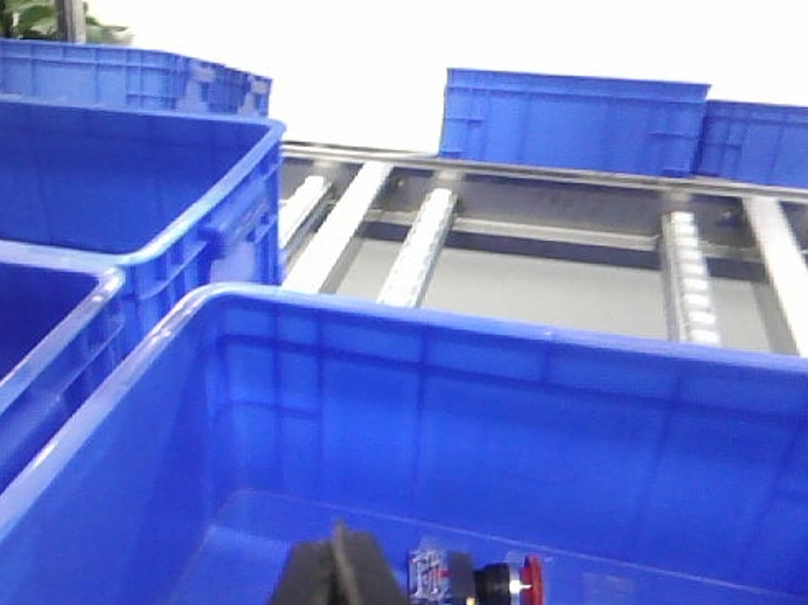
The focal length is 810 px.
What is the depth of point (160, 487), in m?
0.464
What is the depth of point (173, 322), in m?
0.466
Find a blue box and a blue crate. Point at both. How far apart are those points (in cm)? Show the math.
Blue box: pixel (764, 144), depth ≈ 162.6 cm
Blue crate: pixel (505, 116), depth ≈ 142.5 cm
Gap across the image ≈ 55.9 cm
Depth gap = 162.6 - 142.5 = 20.1 cm
Straight-line distance = sqrt(gap across the image^2 + depth gap^2) = sqrt(55.9^2 + 20.1^2) = 59.4 cm
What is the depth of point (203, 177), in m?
0.818
